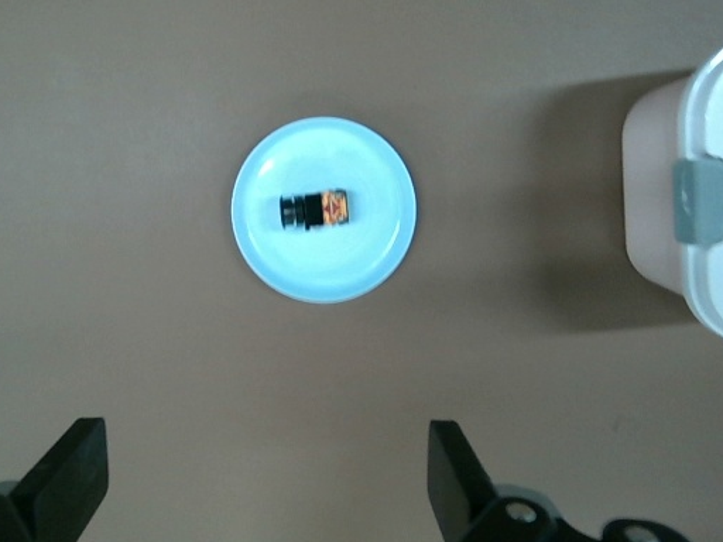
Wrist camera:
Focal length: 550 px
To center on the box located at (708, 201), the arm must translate right.
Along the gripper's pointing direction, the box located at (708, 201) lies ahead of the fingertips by 24.4 cm.
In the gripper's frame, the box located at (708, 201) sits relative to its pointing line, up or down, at 7.2 cm up.
